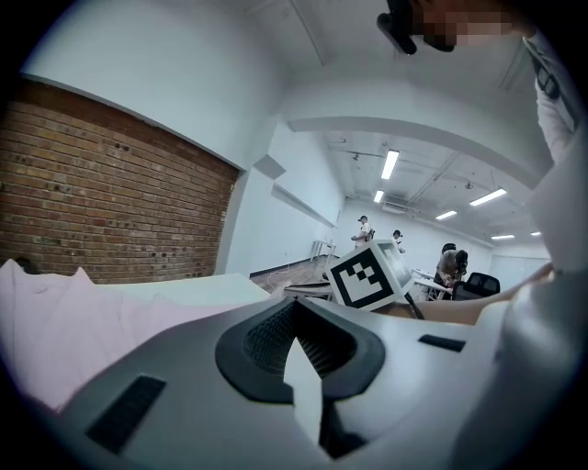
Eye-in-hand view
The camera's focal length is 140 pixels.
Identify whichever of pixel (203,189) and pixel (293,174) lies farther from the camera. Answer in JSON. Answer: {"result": "pixel (293,174)"}
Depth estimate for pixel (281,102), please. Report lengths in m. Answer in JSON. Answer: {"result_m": 1.40}
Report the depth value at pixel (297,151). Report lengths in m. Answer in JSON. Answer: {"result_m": 2.09}
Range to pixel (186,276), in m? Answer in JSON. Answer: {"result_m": 1.18}
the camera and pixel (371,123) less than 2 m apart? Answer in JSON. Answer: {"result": true}
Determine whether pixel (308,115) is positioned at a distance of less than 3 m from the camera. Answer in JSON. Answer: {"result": true}
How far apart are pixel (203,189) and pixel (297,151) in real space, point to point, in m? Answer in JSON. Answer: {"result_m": 1.60}
